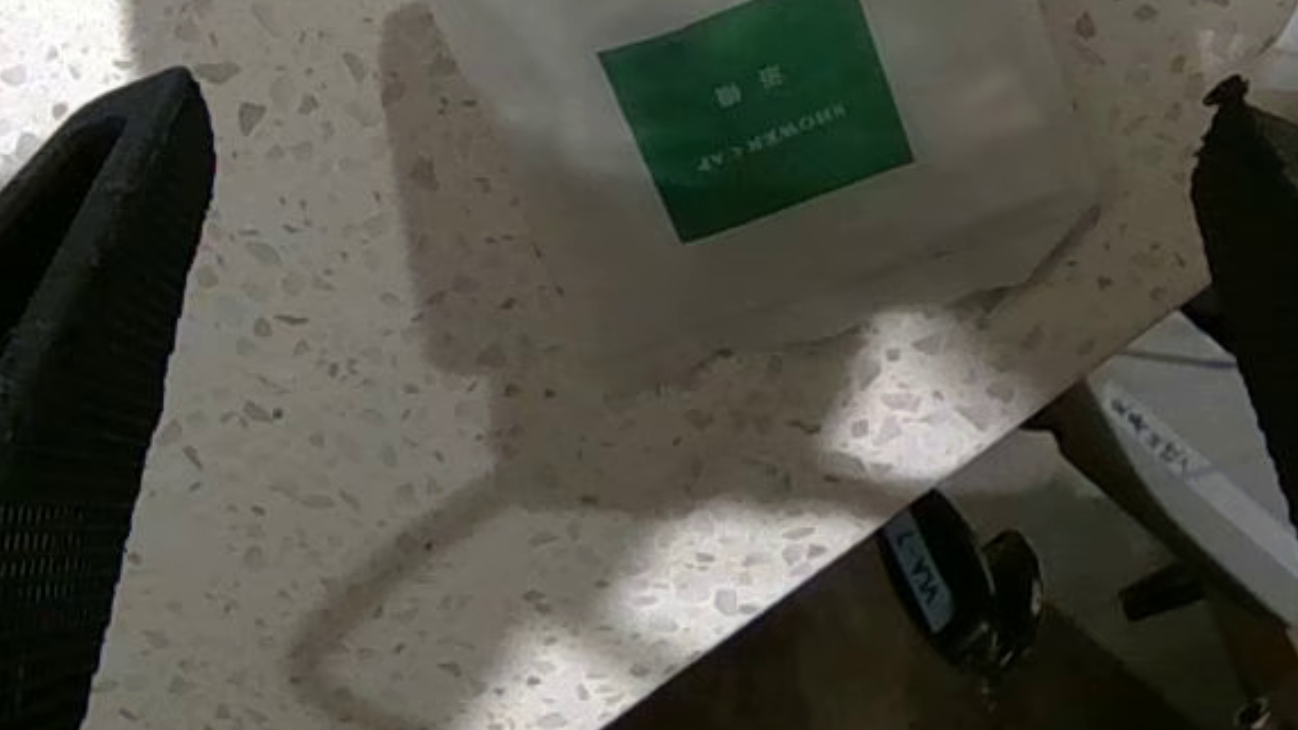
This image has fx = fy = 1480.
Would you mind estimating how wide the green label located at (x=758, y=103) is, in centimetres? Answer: About 2.9 centimetres, judging by the image.
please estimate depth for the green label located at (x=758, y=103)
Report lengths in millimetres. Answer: 169 millimetres, roughly.
